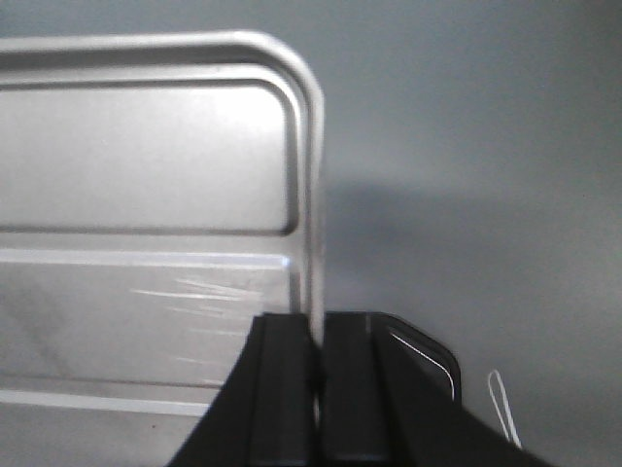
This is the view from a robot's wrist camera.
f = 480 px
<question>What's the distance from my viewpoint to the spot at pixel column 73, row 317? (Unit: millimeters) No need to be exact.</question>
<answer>Approximately 147 mm.</answer>
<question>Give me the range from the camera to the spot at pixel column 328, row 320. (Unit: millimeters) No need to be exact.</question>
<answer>Looks like 112 mm.</answer>
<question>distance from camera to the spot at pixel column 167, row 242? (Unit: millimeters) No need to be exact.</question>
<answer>The camera is 136 mm from the spot at pixel column 167, row 242.</answer>
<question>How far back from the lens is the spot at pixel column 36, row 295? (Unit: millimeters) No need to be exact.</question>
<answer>146 mm.</answer>
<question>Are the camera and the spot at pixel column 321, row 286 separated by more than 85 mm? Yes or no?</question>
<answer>yes</answer>
